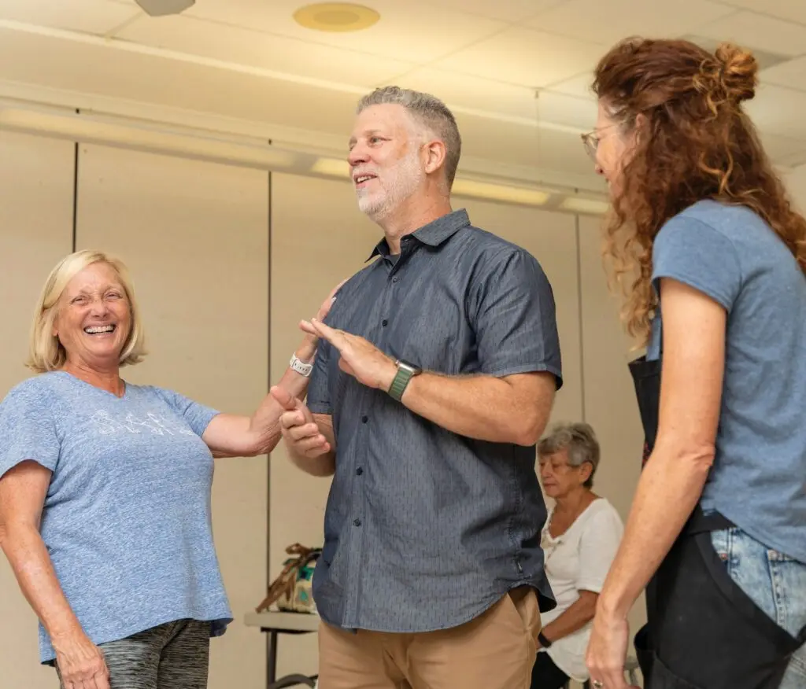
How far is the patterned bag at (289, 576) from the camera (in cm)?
507.0
